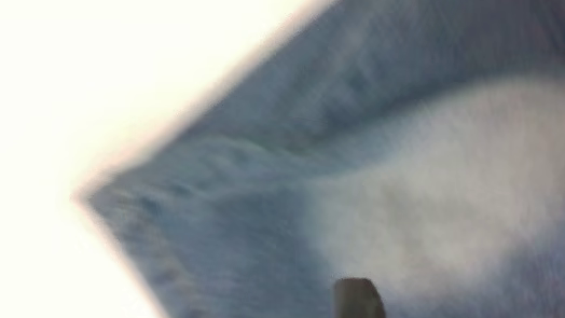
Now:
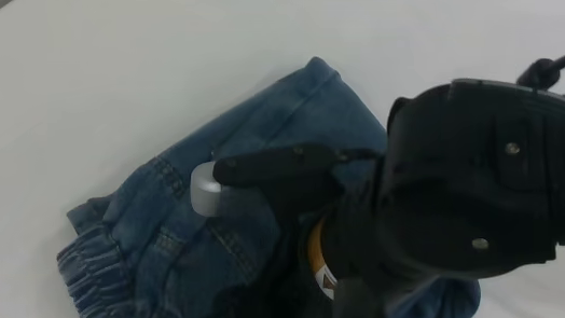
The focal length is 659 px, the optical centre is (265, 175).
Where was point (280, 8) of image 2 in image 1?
out of view
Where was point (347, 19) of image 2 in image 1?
out of view
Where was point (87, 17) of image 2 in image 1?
out of view
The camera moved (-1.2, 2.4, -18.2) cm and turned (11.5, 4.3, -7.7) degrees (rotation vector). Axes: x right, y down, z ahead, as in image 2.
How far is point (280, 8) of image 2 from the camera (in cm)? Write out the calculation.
Same point in image 1: out of view, so can't triangulate
Estimated depth ≈ 54.5 cm
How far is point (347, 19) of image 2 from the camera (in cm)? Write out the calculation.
Same point in image 1: out of view, so can't triangulate
Estimated depth ≈ 53.7 cm
